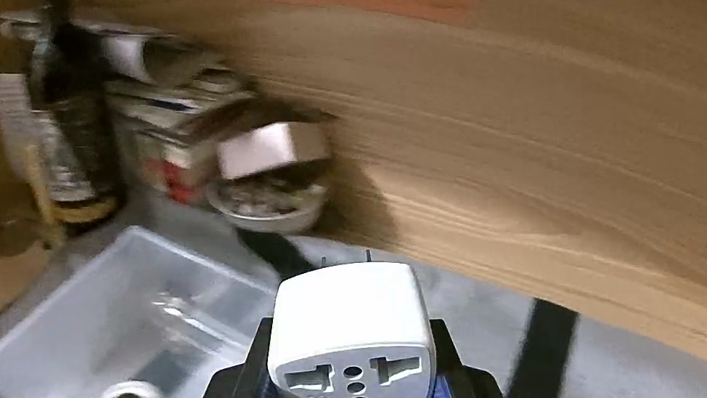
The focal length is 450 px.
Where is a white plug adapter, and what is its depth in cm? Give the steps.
Position in the image: (354, 361)
Edges: (267, 364), (435, 345)
Size in the image = √((435 − 267)² + (364 − 345)²) = 169 px
Real size ≈ 3.6 cm
Depth = focal length × real size ÷ size in the image = 450 × 3.6 ÷ 169 = 9.6 cm
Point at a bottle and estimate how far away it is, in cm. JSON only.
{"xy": [60, 85], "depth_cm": 28.8}
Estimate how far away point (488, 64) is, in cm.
32.5
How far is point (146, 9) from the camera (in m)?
0.44
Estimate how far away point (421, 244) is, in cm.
43.6
